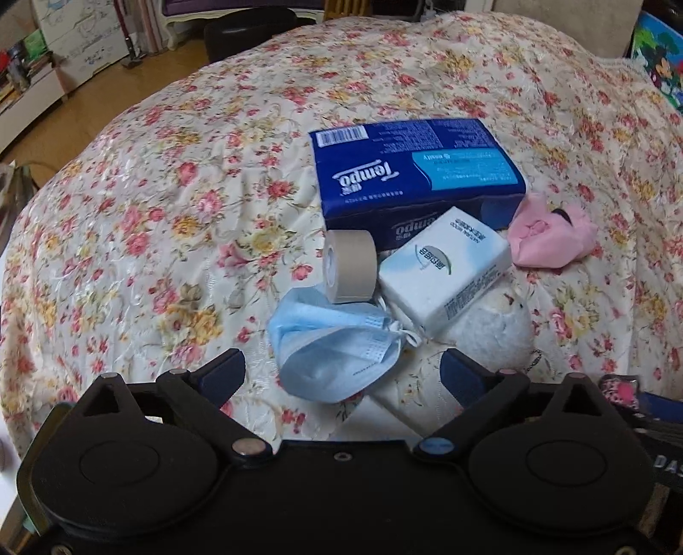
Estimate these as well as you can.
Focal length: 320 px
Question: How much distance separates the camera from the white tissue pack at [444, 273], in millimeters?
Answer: Roughly 172mm.

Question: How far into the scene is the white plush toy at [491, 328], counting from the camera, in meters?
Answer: Close to 0.164m.

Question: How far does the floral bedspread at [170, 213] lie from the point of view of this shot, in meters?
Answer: It's about 0.255m away.

